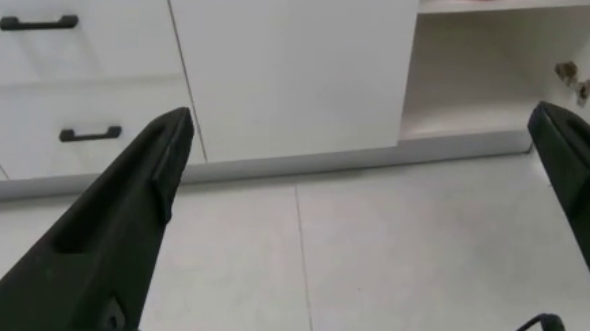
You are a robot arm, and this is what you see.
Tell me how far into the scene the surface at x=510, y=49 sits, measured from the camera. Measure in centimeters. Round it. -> About 104 cm
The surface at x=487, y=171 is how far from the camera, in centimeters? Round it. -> About 97 cm
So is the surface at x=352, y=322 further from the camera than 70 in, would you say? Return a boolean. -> False
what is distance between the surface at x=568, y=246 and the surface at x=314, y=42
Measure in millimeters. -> About 624 mm
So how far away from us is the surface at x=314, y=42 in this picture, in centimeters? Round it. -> About 73 cm
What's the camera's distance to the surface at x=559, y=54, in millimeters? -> About 885 mm
